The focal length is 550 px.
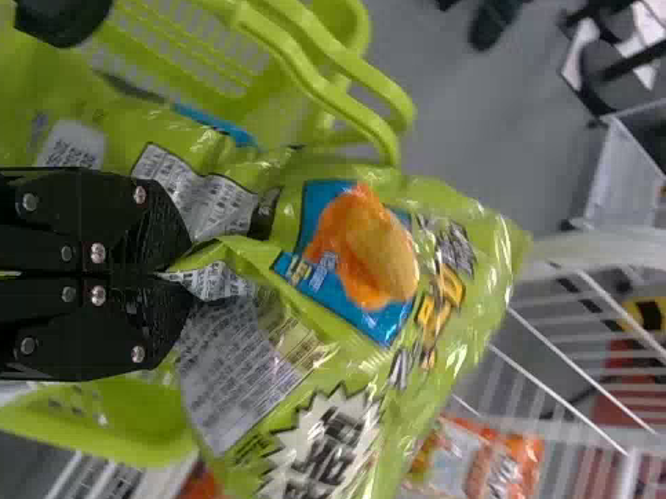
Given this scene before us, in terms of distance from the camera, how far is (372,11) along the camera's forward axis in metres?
1.610

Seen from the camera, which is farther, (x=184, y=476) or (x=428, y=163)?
(x=428, y=163)

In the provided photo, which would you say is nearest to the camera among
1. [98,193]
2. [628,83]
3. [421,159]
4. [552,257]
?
[98,193]

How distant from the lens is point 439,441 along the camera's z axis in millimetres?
538

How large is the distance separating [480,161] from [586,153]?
1.897 feet

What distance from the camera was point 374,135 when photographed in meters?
0.224

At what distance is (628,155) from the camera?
81.22 inches

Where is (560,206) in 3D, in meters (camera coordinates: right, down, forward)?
(0.833, -0.160, 1.939)

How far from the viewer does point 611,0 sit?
6.382 feet

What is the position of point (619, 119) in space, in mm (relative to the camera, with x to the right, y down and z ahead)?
(1142, -522, 2097)

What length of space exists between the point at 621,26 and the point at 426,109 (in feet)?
3.620

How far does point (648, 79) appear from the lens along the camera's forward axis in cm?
227.9

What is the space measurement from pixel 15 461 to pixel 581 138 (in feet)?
6.607

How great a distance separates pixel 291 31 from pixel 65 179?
0.355ft

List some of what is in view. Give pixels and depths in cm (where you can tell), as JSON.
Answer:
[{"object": "bag", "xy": [341, 343]}, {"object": "basket", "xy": [341, 13], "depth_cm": 46.1}]

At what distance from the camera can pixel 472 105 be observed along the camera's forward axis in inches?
69.57

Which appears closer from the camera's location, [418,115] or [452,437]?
[452,437]

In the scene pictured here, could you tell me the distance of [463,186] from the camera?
172.1 centimetres
